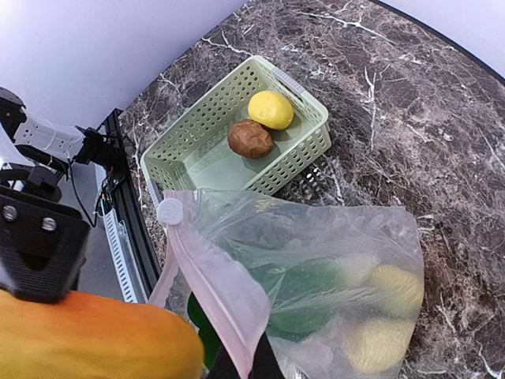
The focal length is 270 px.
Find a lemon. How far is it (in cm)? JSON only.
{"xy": [271, 110], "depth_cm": 42.3}
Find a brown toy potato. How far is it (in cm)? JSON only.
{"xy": [249, 140], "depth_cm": 41.6}
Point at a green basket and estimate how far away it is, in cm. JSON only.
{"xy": [192, 157], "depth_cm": 53.6}
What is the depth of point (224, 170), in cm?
48.9
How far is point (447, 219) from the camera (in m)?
0.296
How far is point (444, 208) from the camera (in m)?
0.301
